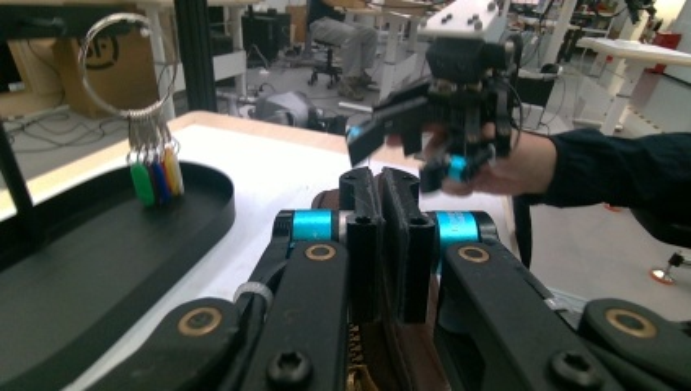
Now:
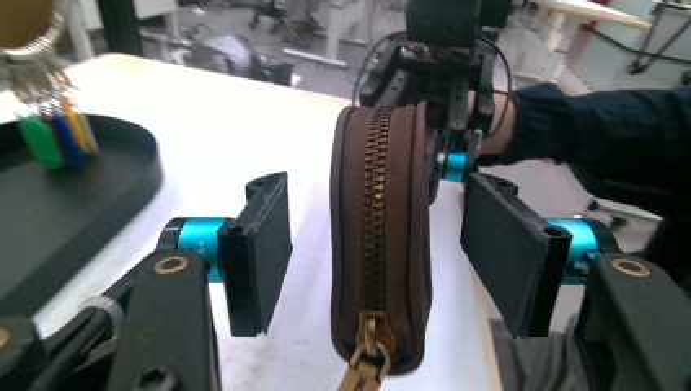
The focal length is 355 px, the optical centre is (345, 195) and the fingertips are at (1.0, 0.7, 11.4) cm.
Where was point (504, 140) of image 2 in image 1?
[546, 180]
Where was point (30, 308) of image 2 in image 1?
[128, 321]
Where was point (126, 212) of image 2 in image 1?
[206, 243]
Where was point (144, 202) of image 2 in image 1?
[221, 235]
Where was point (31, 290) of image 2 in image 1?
[130, 306]
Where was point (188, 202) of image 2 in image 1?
[255, 236]
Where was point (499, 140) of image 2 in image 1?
[541, 180]
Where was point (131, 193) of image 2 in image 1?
[211, 226]
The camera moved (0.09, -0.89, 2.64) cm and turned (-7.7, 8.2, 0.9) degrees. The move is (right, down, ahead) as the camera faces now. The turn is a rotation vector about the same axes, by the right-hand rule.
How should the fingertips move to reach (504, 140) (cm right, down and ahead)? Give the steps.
Match in image 1: (546, 180)
Lens distortion: small, but there's too little parallax to triangulate reliably
Depth by eye ≈ 32.3 cm
Right of the camera = (x − centre x) × depth / focal length = (504 − 345) × 32.3 / 355 = 14.5 cm
Down from the camera = (y − centre y) × depth / focal length = (140 − 195) × 32.3 / 355 = -5.0 cm
Offset = (right, down, depth) − fingertips = (14.5, -5.0, 32.3) − (1.0, 0.7, 11.4) = (13.5, -5.7, 20.9) cm
Between the fingers? no
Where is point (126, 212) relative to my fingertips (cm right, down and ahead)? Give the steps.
Match in image 1: (206, 243)
Lens distortion: small
Without the rotation = (206, 243) rotated by (7.7, -8.2, -0.9) degrees = (146, 199)
Shift in x = 146 − 126 = 20 px
Pixels from centre = 146 − 345 = -199 px
Depth = (focal length × move right − pixels from centre × move ahead) / shift = (355 × 0.09 − (-199) × 2.64) / 20 = (31.95 − (-525.36)) / 20 = 557.31 / 20 = 27.9 cm
Right of the camera ≈ -17.4 cm
Down from the camera ≈ 1.3 cm
Offset = (right, down, depth) − fingertips = (-17.4, 1.3, 27.9) − (1.0, 0.7, 11.4) = (-18.4, 0.6, 16.5) cm
Between the fingers? no
